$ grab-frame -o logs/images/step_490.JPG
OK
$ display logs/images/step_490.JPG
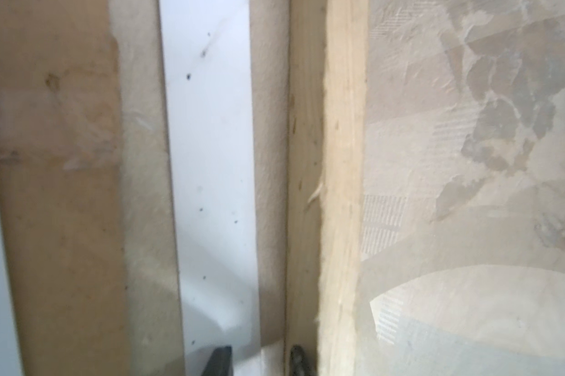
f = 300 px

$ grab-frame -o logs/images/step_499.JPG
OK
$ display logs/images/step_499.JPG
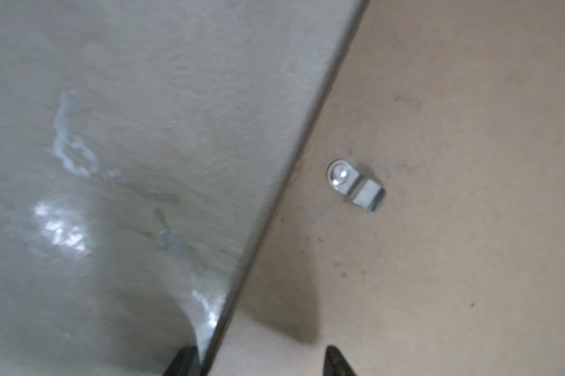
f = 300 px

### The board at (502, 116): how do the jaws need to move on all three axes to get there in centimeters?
The move is 8.0 centimeters right, 6.4 centimeters up and 3.6 centimeters forward.

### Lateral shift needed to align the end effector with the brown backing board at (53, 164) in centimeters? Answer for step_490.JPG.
Maybe 4.9 centimeters left.

